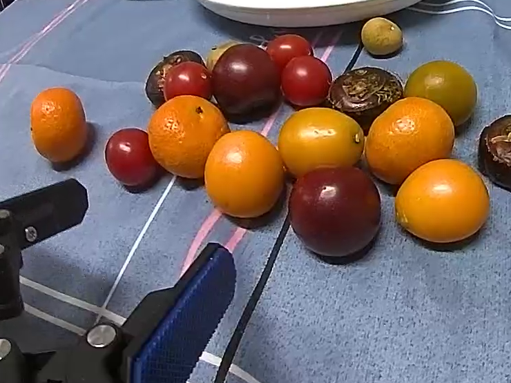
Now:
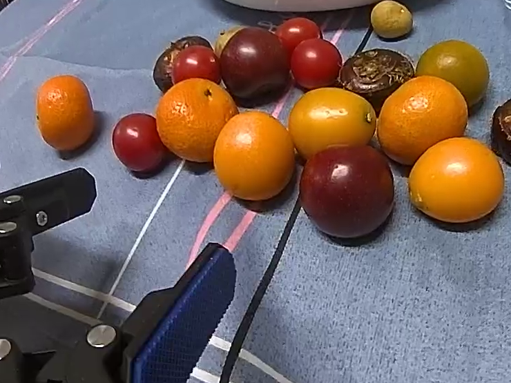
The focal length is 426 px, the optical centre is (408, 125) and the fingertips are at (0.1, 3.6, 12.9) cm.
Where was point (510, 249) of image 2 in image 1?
[494, 269]
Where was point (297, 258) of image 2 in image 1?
[286, 275]
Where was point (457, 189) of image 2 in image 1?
[442, 210]
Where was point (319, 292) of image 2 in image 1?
[307, 310]
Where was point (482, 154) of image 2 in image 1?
[468, 175]
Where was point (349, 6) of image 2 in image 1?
[339, 22]
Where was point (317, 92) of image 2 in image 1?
[306, 111]
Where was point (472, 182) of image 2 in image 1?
[457, 203]
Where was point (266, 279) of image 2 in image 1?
[255, 296]
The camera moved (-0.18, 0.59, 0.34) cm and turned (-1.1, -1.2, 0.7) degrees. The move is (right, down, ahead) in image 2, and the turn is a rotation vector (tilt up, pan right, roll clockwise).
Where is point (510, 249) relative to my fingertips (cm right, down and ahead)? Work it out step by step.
Match in image 1: (494, 269)
Lens distortion: too large to triangulate
Estimated depth ≈ 16.9 cm
Right of the camera ≈ 4.3 cm
Down from the camera ≈ 5.2 cm
Offset = (right, down, depth) - fingertips = (4.3, 5.2, 16.9) - (0.1, 3.6, 12.9) = (4.2, 1.6, 4.0) cm
If I closed now, would that point be between the fingertips? no
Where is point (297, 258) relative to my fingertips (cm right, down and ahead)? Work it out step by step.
Match in image 1: (286, 275)
Lens distortion: too large to triangulate
Estimated depth ≈ 16.6 cm
Right of the camera ≈ -4.6 cm
Down from the camera ≈ 5.5 cm
Offset = (right, down, depth) - fingertips = (-4.6, 5.5, 16.6) - (0.1, 3.6, 12.9) = (-4.7, 1.9, 3.7) cm
If I closed now, would that point be between the fingertips? no
